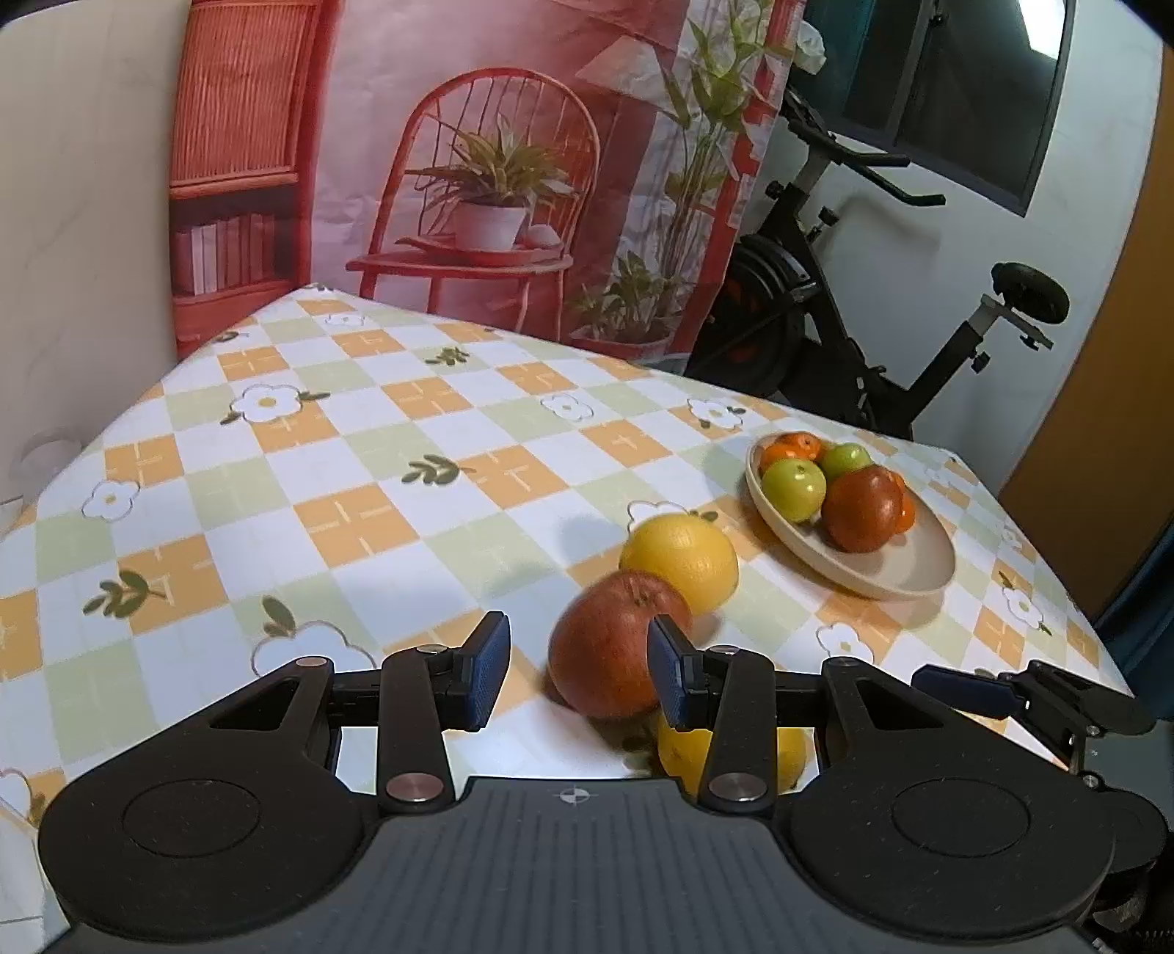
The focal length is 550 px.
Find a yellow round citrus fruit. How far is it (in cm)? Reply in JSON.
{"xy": [687, 551], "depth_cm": 25.6}
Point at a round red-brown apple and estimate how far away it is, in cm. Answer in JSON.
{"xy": [596, 660], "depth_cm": 20.0}
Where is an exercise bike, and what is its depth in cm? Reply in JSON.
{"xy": [752, 346], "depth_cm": 139.9}
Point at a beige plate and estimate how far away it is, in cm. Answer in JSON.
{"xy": [915, 564], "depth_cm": 37.5}
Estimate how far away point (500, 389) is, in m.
0.442
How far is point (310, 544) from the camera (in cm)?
26.4
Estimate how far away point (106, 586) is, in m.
0.198
